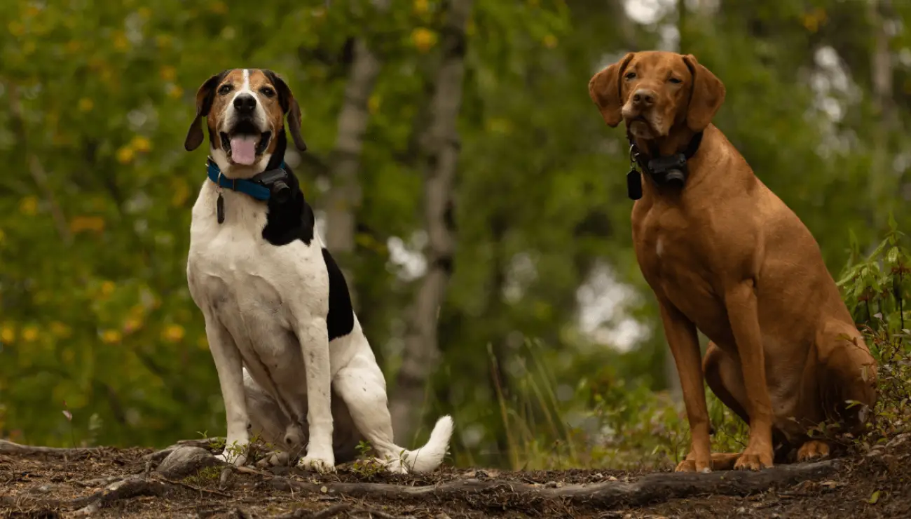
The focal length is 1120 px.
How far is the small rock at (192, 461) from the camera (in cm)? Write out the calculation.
Edge pixels: (156, 471), (208, 451)
Actual size ≈ 25.8 cm
Apparent size = √((208 − 156)² + (471 − 451)²) = 56 px
Depth = focal length × actual size / apparent size = 1120 × 25.8 / 56 = 516.0 cm
